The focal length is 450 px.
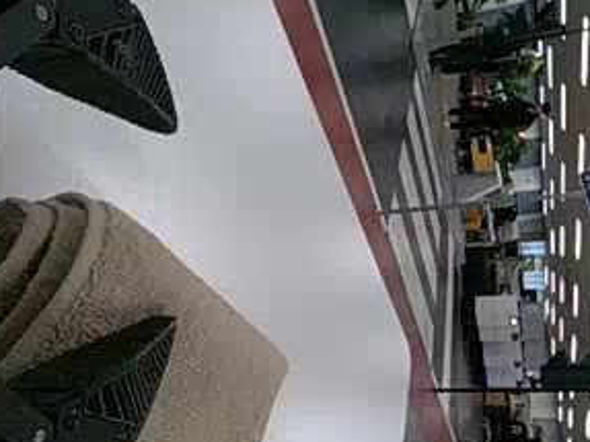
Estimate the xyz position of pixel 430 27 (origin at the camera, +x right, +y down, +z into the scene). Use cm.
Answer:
(220.0, -313.5, 701.5)

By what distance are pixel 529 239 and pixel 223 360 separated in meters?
8.729

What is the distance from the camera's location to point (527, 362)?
7537mm

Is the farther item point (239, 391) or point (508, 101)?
point (508, 101)

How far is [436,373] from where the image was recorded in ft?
16.777

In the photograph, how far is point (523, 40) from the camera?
19.351ft

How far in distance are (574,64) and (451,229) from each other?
3.335 metres

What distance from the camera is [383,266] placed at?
360.0cm

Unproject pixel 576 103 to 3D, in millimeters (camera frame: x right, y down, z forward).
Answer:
(4661, -1950, 6893)

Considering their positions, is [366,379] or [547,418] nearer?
[366,379]

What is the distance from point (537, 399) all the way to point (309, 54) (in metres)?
6.998

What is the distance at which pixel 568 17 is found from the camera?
7.383 meters

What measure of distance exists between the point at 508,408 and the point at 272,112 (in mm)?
8107

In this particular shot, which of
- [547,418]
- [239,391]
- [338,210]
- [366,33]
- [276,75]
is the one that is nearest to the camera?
[239,391]

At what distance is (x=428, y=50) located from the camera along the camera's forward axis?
6.605 m

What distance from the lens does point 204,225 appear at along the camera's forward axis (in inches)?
12.21

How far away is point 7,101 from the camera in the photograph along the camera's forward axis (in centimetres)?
20.1
